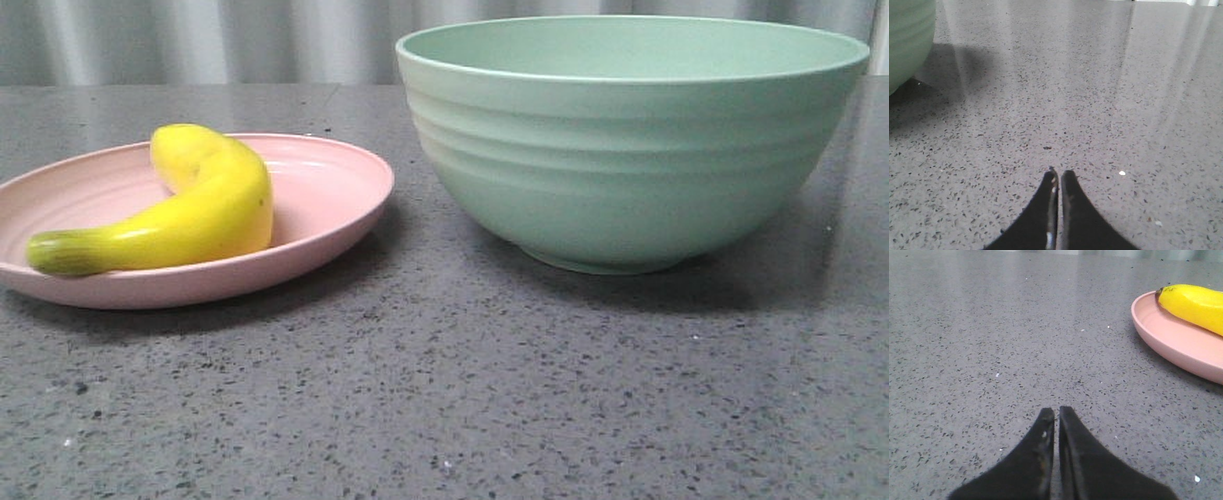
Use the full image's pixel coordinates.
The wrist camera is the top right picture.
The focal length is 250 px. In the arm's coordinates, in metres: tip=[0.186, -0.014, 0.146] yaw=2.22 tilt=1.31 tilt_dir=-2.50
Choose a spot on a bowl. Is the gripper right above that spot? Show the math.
Bowl: at (907, 42)
Where the gripper would land: (1060, 233)
Offset right in the image ≈ -0.110 m
Offset up in the image ≈ 0.116 m
Image right, in the arm's axes = (cos(yaw), sin(yaw)) = (cos(2.22), sin(2.22)) = (-0.605, 0.797)
Image up, in the arm's axes = (-sin(yaw), cos(yaw)) = (-0.797, -0.605)
Move = offset right * image right + offset up * image up = -0.110 * (-0.605, 0.797) + 0.116 * (-0.797, -0.605) = (-0.026, -0.158) m
Goal = tip + move = (0.186, -0.014) + (-0.026, -0.158) = (0.160, -0.172) m
Length of the move = sqrt((-0.026)^2 + (-0.158)^2) = 0.160 m
Lined up (within 0.02 m)? 0.160 >= 0.02, so no
